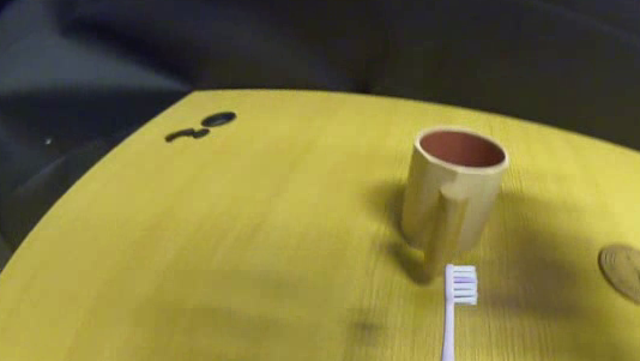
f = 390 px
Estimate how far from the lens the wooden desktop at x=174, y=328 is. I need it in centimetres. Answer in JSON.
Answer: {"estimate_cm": 25.6}
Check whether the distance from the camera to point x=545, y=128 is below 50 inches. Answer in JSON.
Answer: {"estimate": true}
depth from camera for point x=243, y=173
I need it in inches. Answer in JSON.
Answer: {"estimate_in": 16.8}
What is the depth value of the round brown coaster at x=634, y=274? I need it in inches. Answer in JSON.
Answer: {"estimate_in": 10.4}
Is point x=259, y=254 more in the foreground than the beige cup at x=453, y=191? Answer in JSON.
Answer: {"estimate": false}
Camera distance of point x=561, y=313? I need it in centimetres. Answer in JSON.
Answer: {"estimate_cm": 23.8}
